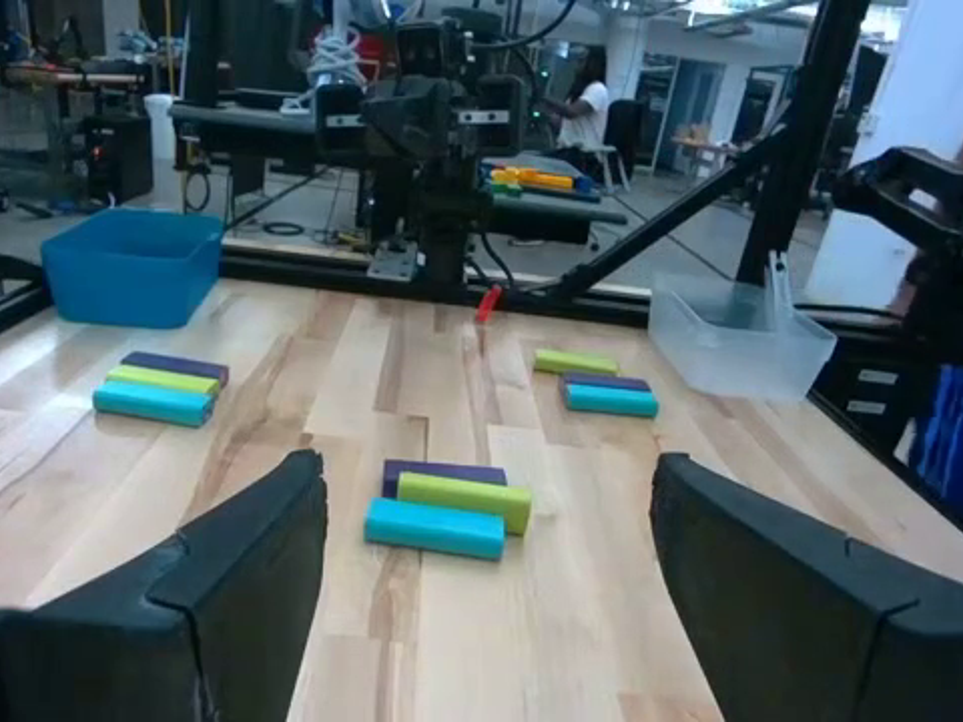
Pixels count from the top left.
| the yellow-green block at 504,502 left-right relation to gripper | right |
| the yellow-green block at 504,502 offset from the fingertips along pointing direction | 223 millimeters |
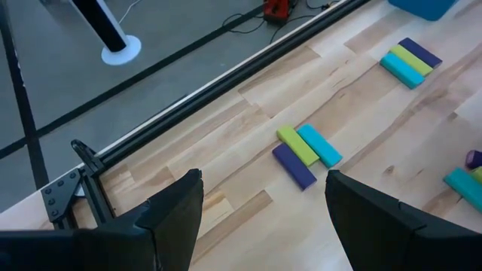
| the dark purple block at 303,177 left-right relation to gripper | right |
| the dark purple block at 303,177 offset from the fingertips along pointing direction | 216 millimeters |
